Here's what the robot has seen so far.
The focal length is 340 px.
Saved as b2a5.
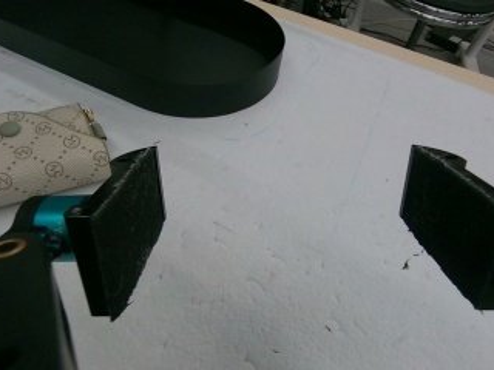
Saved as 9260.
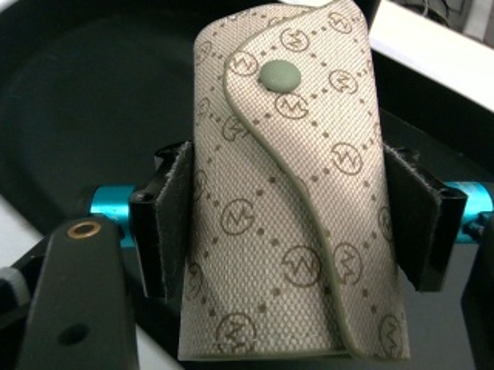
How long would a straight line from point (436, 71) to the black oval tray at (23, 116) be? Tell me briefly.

Roughly 241 mm.

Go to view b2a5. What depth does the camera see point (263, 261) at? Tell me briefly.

Somewhere near 184 mm.

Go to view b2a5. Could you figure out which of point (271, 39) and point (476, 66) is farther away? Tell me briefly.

Point (476, 66) is deeper.

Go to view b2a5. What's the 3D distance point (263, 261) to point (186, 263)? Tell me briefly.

About 42 mm apart.

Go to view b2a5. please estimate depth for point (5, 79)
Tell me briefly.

Close to 262 mm.

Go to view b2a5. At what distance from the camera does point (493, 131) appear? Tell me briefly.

280 mm or so.

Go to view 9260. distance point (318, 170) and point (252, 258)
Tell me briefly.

Somewhere around 26 mm.

